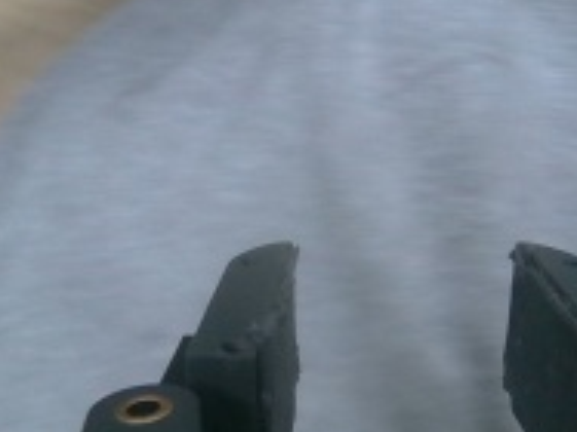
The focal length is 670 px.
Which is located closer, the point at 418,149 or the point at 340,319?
the point at 340,319

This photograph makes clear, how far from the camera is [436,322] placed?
0.165 m

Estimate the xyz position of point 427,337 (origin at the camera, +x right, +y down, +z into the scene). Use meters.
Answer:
(0.035, 0.030, 0.163)

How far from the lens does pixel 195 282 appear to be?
0.618ft

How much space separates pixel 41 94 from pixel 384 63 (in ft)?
0.408

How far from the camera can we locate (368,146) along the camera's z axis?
205mm

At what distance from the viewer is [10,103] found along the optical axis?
254 mm

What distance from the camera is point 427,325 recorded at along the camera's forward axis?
165mm

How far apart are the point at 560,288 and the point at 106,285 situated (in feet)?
0.460

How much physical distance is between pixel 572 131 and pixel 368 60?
0.072 meters

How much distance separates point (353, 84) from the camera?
222 mm

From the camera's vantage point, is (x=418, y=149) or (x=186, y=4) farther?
(x=186, y=4)

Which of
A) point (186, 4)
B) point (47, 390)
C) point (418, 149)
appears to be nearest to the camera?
point (47, 390)

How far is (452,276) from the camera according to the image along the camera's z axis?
17.2 cm

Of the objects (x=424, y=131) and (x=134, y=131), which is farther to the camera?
(x=134, y=131)

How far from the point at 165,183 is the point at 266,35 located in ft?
0.235

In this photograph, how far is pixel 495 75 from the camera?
0.213 m

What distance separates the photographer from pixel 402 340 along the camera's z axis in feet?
0.538

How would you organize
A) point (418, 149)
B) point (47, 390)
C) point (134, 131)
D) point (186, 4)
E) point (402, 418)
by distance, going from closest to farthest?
point (402, 418), point (47, 390), point (418, 149), point (134, 131), point (186, 4)

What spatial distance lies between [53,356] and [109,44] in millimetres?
129

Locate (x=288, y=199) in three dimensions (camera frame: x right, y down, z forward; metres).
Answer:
(0.000, -0.005, 0.199)

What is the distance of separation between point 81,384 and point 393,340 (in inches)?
3.21

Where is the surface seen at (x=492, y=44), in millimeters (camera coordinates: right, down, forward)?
(68, -57, 221)
